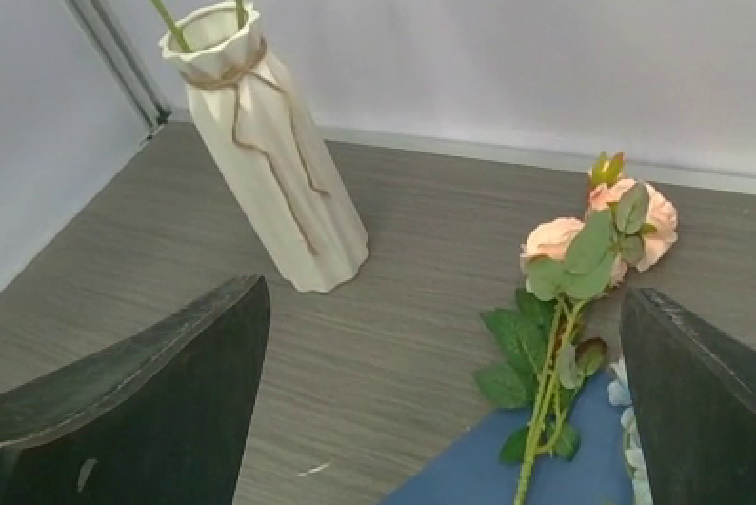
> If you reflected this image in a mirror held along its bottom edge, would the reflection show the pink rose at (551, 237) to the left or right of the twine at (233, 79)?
right
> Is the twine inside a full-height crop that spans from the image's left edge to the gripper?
yes
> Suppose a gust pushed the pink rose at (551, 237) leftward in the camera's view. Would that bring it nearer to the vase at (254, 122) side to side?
yes
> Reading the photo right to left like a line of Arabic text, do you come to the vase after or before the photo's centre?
after
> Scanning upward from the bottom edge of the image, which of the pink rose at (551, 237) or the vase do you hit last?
the vase
